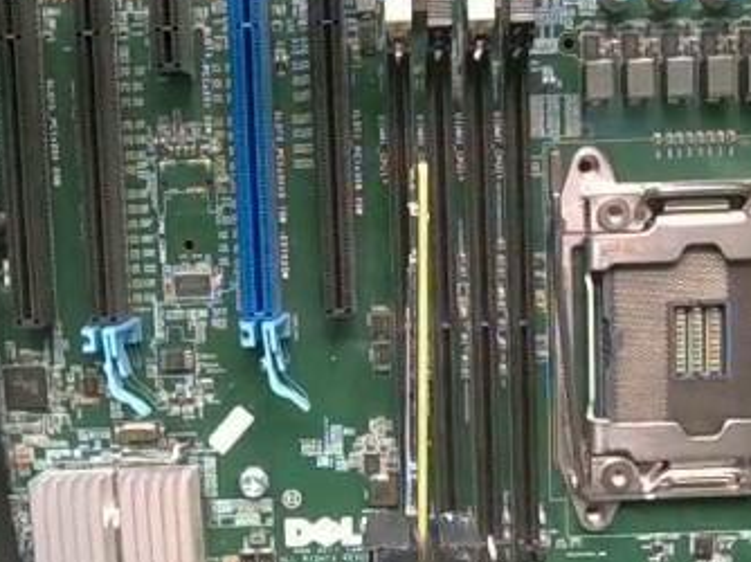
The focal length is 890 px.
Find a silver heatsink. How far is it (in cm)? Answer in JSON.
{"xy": [120, 545], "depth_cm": 23.8}
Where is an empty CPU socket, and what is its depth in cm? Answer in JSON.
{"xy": [695, 331], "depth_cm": 23.5}
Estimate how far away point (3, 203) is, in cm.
23.8
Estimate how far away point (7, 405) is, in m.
0.241
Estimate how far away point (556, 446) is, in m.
0.239
